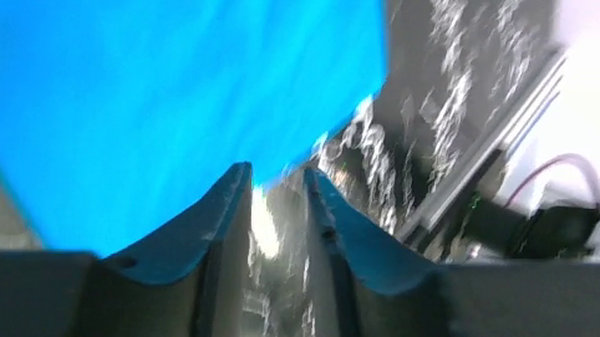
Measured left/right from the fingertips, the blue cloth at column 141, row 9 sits 5.5 centimetres left.
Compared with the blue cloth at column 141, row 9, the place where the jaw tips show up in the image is lower.
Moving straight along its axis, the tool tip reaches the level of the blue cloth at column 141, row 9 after 7.4 centimetres.
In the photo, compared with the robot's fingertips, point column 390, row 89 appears higher.
